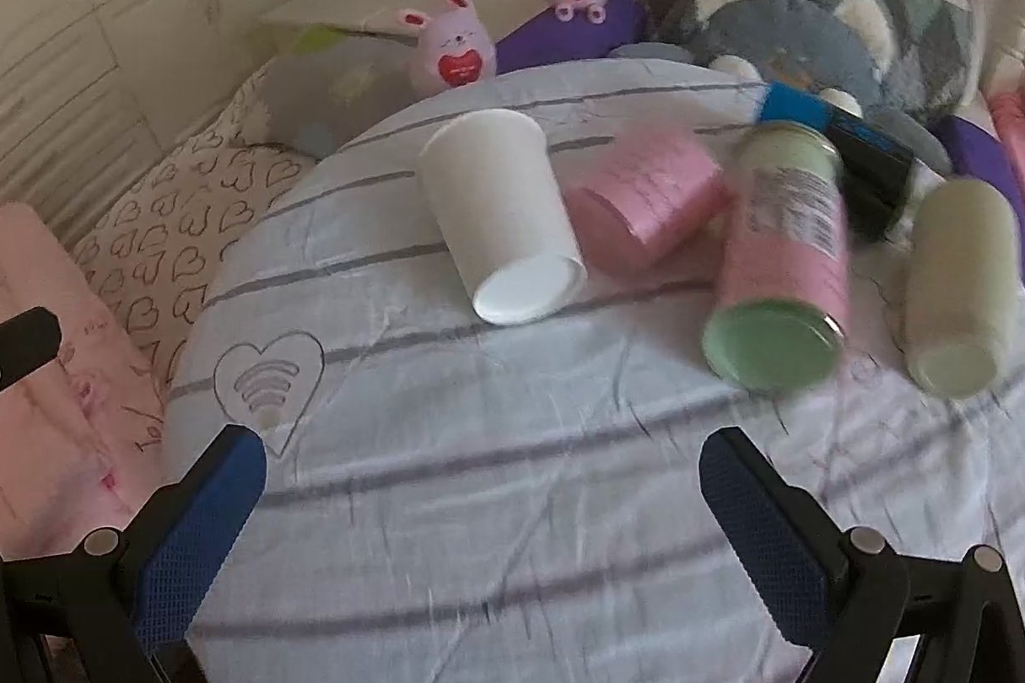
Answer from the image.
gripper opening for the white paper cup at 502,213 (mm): 58
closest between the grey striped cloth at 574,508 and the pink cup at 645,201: grey striped cloth
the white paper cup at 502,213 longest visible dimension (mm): 105
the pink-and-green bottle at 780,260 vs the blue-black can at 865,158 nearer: pink-and-green bottle
